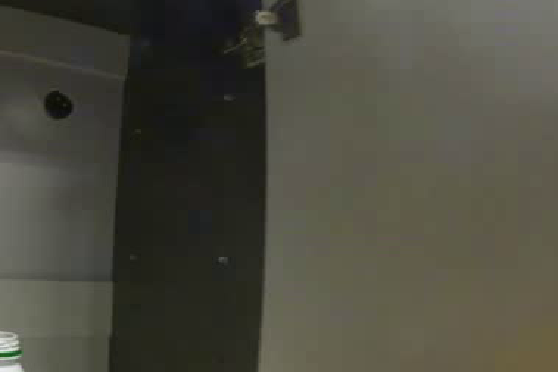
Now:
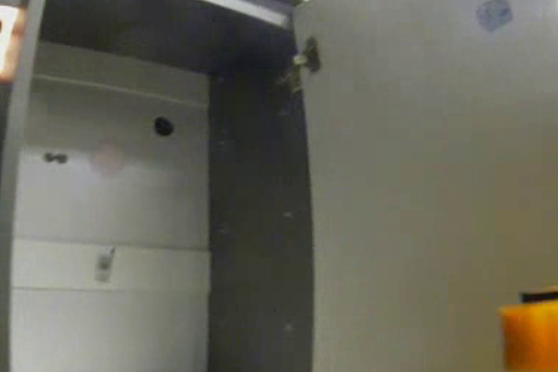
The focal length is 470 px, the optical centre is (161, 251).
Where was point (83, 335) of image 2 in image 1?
out of view
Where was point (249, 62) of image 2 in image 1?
[190, 18]
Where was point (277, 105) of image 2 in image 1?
[223, 83]
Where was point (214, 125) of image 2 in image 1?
[131, 106]
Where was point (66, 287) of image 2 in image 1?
out of view
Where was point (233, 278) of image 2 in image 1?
[139, 328]
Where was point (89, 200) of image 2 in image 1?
out of view
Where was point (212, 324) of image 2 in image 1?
out of view
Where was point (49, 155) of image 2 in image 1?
out of view
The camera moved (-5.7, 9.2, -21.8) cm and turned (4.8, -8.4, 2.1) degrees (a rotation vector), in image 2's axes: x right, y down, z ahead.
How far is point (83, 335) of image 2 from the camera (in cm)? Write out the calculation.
In image 1: out of view, so can't triangulate
Depth ~ 68.4 cm
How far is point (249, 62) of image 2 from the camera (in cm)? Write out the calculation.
In image 1: (190, 18)
Lens distortion: too large to triangulate
Depth ~ 69.4 cm
